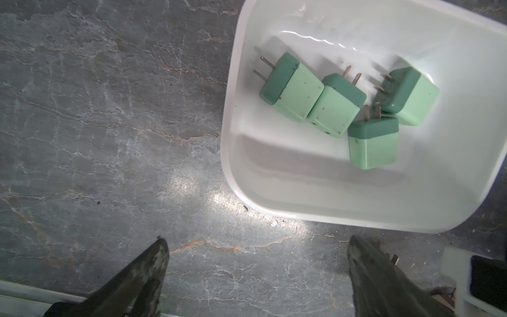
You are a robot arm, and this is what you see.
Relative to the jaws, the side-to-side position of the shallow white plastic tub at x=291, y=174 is 0.042 m right.
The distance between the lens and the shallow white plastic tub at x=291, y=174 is 0.203 m.
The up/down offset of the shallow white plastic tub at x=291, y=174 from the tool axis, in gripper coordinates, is 0.022 m down.
